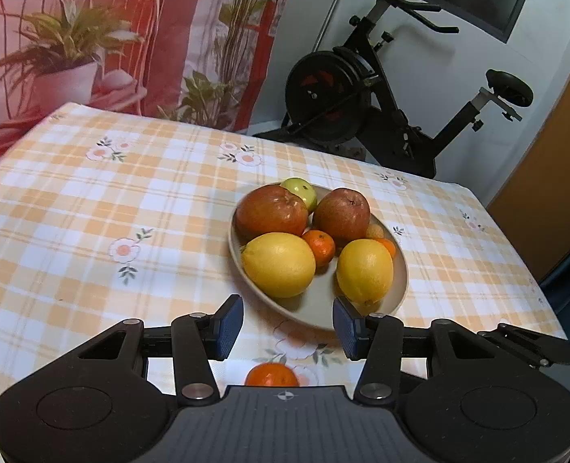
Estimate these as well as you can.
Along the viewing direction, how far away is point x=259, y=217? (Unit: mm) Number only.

273

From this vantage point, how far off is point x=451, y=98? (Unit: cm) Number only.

118.6

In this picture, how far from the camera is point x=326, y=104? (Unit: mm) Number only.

1333

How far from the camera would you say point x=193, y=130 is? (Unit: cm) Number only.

45.0

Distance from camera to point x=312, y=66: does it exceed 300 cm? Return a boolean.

False

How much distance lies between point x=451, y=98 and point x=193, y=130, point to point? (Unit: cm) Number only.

128.9

